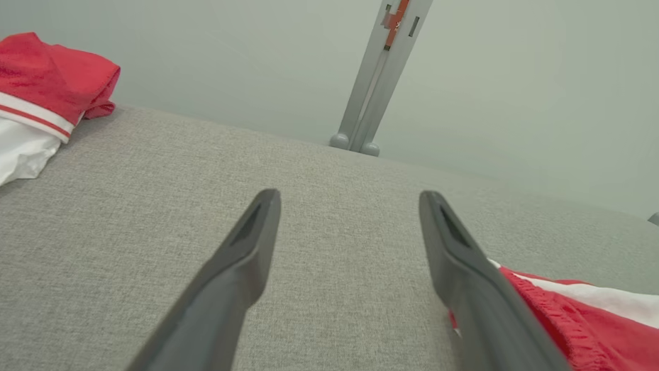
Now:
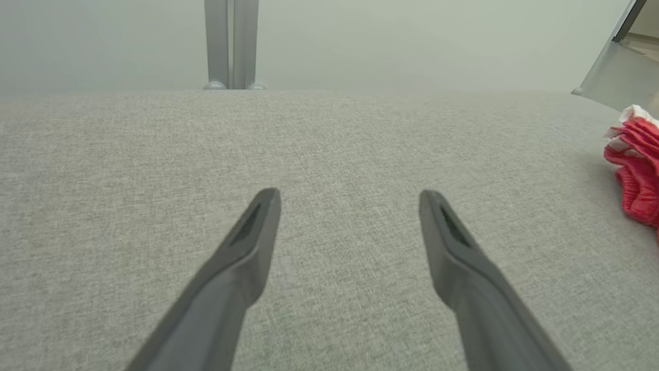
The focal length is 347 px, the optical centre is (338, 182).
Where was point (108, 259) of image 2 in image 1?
[333, 268]
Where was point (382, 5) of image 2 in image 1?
[491, 106]
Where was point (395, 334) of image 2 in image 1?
hidden
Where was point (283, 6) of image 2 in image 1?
[411, 92]
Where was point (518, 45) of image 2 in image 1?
[607, 161]
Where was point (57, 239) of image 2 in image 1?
[305, 248]
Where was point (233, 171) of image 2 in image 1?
[391, 230]
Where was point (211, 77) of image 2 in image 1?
[338, 132]
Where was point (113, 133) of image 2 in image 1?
[317, 183]
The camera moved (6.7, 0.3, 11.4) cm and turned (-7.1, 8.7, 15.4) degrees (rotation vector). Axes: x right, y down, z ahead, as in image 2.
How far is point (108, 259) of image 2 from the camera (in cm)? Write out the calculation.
Same point in image 1: (333, 268)
Lens distortion: small
With the camera's turn undone = (333, 268) rotated by (7.1, -8.7, -15.4) degrees = (298, 230)
Disparity in x = 298 - 108 = 190 px
Pixels from centre = 298 - 338 = -40 px
Depth = (focal length * move right - pixels from centre * move ahead) / disparity = (347 * 6.7 - (-40) * 11.4) / 190 = (2324.9 - (-456)) / 190 = 2780.9 / 190 = 14.6 cm
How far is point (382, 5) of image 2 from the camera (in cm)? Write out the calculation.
Same point in image 1: (491, 106)
Lens distortion: small
With the camera's turn undone = (491, 106) rotated by (7.1, -8.7, -15.4) degrees = (406, 34)
Disparity in y = 34 - 5 = 29 px
Pixels from centre = 34 - 182 = -148 px
Depth = (focal length * move down - pixels from centre * move ahead) / disparity = (347 * 0.3 - (-148) * 11.4) / 29 = (104.1 - (-1687.2)) / 29 = 1791.3 / 29 = 61.8 cm
